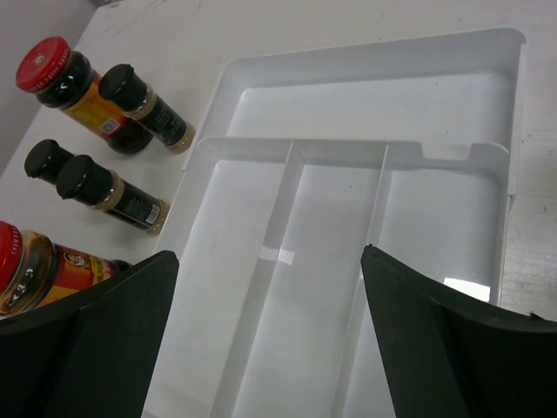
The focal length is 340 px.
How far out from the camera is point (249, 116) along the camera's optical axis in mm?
373

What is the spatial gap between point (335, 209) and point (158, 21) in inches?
18.38

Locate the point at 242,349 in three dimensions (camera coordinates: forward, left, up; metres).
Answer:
(0.260, 0.029, -0.105)

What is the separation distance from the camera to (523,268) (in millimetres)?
221

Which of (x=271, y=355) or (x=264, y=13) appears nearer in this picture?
(x=271, y=355)

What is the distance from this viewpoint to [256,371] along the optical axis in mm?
262

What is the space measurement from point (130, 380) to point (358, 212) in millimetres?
212

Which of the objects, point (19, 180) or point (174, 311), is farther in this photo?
point (19, 180)

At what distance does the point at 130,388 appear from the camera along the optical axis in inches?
4.01

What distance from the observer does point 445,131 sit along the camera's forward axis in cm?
27.6

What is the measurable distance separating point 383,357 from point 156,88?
46.6 centimetres

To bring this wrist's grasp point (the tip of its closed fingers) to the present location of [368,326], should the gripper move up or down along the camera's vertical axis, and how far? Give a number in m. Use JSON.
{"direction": "down", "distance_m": 0.063}

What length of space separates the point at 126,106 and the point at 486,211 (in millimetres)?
324

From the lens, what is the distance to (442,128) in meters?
0.28

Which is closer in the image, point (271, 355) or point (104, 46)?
point (271, 355)

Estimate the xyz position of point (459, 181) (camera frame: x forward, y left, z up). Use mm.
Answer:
(254, -134, 23)

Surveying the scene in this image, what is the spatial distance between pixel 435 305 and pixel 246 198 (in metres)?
0.26

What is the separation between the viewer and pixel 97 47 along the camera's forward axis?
1.970 ft

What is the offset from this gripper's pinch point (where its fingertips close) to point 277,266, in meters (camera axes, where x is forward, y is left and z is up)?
(0.138, -0.003, -0.027)

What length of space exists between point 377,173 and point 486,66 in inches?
4.88

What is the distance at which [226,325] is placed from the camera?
0.29 m

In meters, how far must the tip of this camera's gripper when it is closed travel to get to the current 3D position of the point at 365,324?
0.13

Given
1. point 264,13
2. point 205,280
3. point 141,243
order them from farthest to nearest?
point 264,13 > point 141,243 > point 205,280

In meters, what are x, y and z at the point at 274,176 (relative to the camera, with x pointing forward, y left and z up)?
(0.327, 0.005, 0.034)

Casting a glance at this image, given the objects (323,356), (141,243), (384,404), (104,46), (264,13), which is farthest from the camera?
(104,46)

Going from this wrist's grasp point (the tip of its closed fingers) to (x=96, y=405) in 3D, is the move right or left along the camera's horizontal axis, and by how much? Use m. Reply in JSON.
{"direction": "left", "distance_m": 0.040}

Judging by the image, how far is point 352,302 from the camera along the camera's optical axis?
0.828 ft
